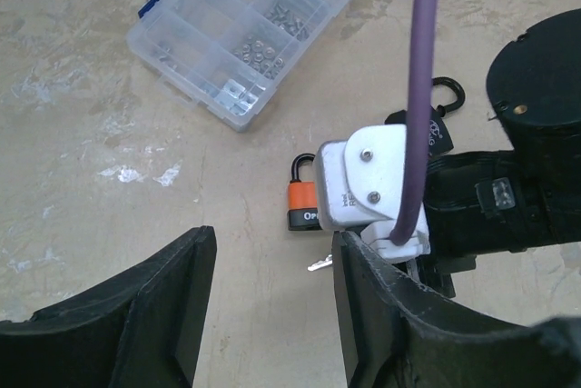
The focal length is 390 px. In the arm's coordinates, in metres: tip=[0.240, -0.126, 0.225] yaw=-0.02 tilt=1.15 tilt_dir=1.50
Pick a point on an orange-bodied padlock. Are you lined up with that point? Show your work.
Orange-bodied padlock: at (302, 197)
Spot straight below the gripper: (257, 270)
Gap right in the image: about 0.038 m
Gap up in the image: about 0.062 m
Image right, in the arm's axes = (cos(yaw), sin(yaw)) = (cos(-0.02), sin(-0.02)) = (1.000, -0.020)
Image up, in the arm's axes = (-sin(yaw), cos(yaw)) = (0.020, 1.000)
Move = gap right * image right + gap up * image up = 0.038 * (1.000, -0.020) + 0.062 * (0.020, 1.000) = (0.039, 0.061) m
Target = tip + move = (0.240, -0.126) + (0.039, 0.061) = (0.279, -0.065) m
Distance to move = sqrt(0.039^2 + 0.061^2) = 0.072 m
Lined up (within 0.02 m)? 0.072 >= 0.02, so no
